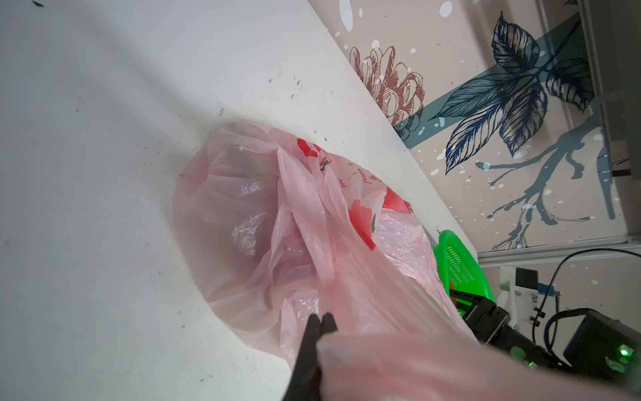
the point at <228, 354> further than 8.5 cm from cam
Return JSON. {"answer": true}
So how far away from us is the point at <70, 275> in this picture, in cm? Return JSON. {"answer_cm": 15.1}
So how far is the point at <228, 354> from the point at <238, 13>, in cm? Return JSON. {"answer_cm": 40.3}
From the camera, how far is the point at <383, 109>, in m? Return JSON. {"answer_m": 0.612}
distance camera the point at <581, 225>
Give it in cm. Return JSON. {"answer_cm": 67.7}
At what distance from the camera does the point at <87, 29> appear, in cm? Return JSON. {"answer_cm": 19.5}
